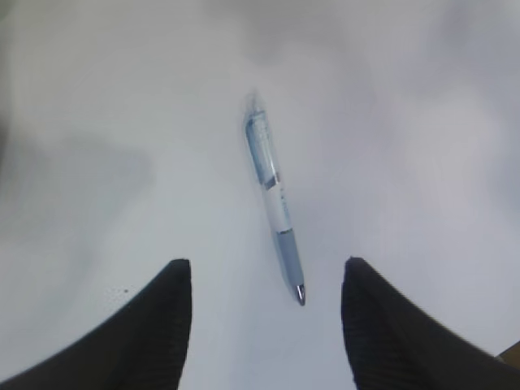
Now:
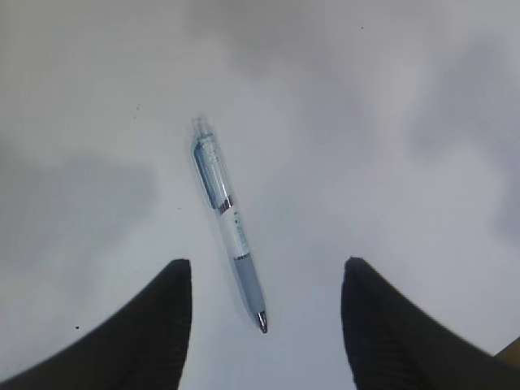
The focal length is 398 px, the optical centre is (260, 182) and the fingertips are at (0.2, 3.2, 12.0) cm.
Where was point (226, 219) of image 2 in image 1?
[273, 194]
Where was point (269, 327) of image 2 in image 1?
[306, 301]
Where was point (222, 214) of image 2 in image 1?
[268, 189]
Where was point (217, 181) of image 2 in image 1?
[266, 158]
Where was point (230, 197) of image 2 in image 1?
[277, 173]
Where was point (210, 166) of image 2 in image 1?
[260, 143]
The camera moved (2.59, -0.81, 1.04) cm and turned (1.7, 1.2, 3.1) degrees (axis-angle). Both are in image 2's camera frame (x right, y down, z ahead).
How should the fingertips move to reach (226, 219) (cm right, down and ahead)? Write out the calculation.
Match in image 1: (273, 194)
Lens distortion: small
Without the rotation = (273, 194) rotated by (-1.7, -1.2, -3.1) degrees = (266, 205)
Parallax in x = 266 - 226 = 40 px
Pixels from centre = 266 - 260 = 6 px
Depth = (focal length * move right - pixels from centre * move ahead) / parallax = (398 * 2.59 - 6 * 1.04) / 40 = (1030.82 - 6.24) / 40 = 1024.58 / 40 = 25.6 cm
Right of the camera = (x - centre x) * depth / focal length = (226 - 260) * 25.6 / 398 = -2.2 cm
Down from the camera = (y - centre y) * depth / focal length = (219 - 182) * 25.6 / 398 = 2.4 cm
Offset = (right, down, depth) - fingertips = (-2.2, 2.4, 25.6) - (0.2, 3.2, 12.0) = (-2.4, -0.8, 13.6) cm
Would closing now pinch that exact spot? no
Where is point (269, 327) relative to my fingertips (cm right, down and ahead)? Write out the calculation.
Match in image 1: (306, 301)
Lens distortion: small
Without the rotation = (306, 301) rotated by (-1.7, -1.2, -3.1) degrees = (305, 311)
Parallax in x = 305 - 269 = 36 px
Pixels from centre = 305 - 260 = 45 px
Depth = (focal length * move right - pixels from centre * move ahead) / parallax = (398 * 2.59 - 45 * 1.04) / 36 = (1030.82 - 46.8) / 36 = 984.02 / 36 = 27.3 cm
Right of the camera = (x - centre x) * depth / focal length = (269 - 260) * 27.3 / 398 = 0.6 cm
Down from the camera = (y - centre y) * depth / focal length = (327 - 182) * 27.3 / 398 = 9.9 cm
Offset = (right, down, depth) - fingertips = (0.6, 9.9, 27.3) - (0.2, 3.2, 12.0) = (0.4, 6.7, 15.3) cm
Would closing now pinch that exact spot? no
